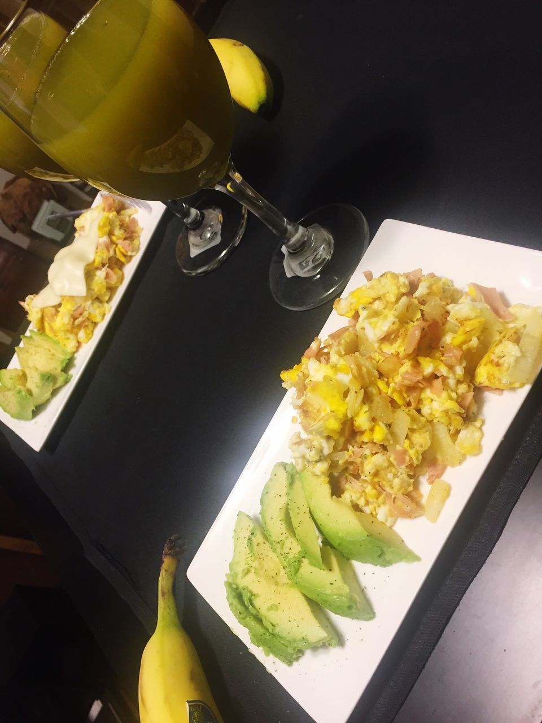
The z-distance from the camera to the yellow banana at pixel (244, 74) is 48 cm.
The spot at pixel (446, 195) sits 39 cm from the camera.
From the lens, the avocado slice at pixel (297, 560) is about 36 cm away.
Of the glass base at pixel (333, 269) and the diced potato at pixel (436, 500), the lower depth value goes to the diced potato.
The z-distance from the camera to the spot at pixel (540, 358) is 31 cm.
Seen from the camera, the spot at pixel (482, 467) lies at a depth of 32 cm.
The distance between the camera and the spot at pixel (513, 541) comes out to 32 cm.
